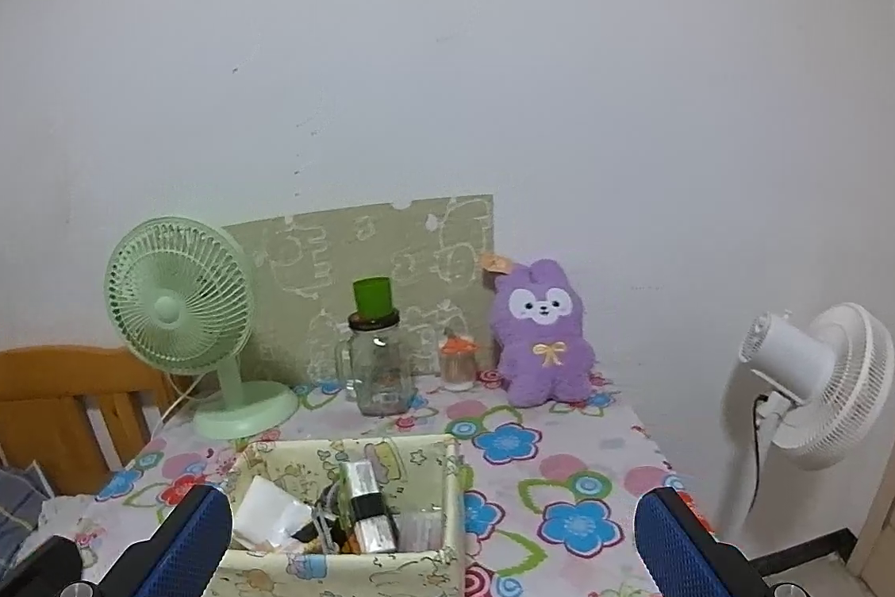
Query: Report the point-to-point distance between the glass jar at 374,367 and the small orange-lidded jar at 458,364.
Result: 12.9cm
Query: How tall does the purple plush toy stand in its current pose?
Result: 15.6cm
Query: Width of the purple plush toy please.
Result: 12.0cm
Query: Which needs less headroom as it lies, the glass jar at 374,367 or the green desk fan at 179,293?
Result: the glass jar
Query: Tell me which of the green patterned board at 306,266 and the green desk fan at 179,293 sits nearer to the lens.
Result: the green desk fan
